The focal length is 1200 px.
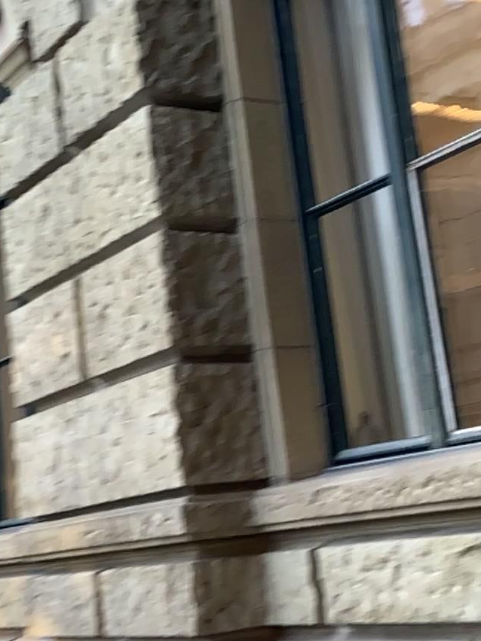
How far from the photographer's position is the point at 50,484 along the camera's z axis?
16.4 feet

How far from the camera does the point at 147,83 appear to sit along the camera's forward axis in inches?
182

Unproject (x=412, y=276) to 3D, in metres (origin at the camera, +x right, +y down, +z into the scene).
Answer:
(0.60, -0.16, 4.21)

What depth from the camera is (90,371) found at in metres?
4.78

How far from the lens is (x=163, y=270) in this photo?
4459mm

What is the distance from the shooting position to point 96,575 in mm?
4738

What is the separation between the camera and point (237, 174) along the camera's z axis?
4.70 meters

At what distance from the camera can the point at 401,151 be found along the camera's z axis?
14.0 feet

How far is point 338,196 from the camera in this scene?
15.2ft

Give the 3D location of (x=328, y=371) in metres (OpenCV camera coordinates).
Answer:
(0.34, 0.20, 4.65)

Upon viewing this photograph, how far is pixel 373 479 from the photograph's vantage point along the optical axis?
3813 millimetres
